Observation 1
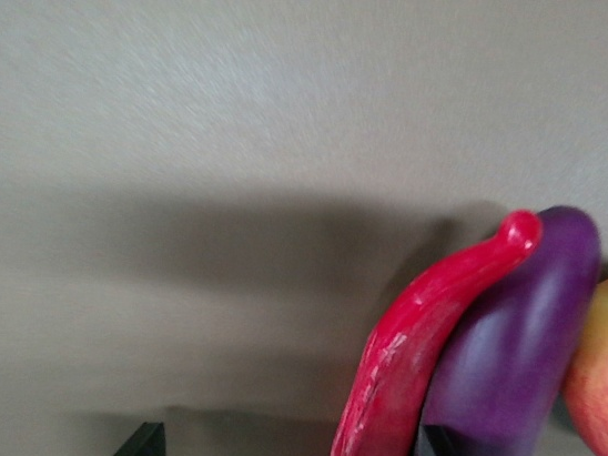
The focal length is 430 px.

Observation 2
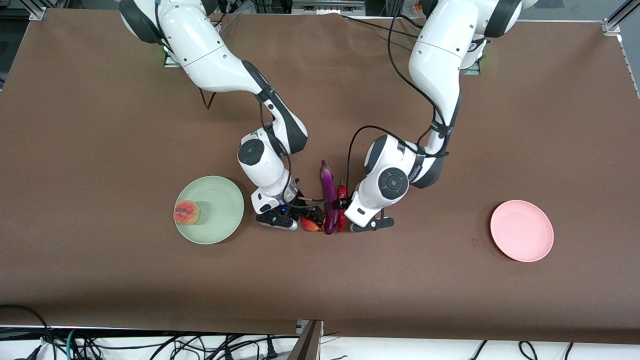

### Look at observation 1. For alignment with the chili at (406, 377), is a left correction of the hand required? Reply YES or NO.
NO

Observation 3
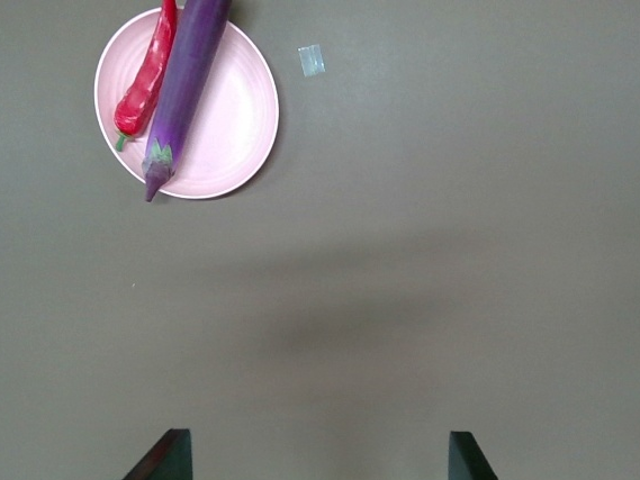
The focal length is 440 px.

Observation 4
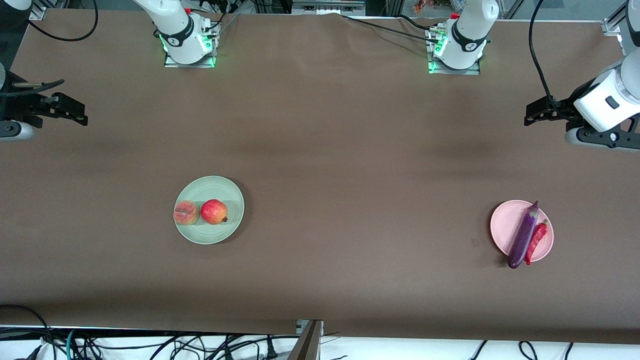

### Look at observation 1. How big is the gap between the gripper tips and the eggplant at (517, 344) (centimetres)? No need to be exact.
About 9cm

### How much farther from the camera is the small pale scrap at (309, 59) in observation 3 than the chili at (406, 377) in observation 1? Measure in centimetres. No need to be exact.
35cm

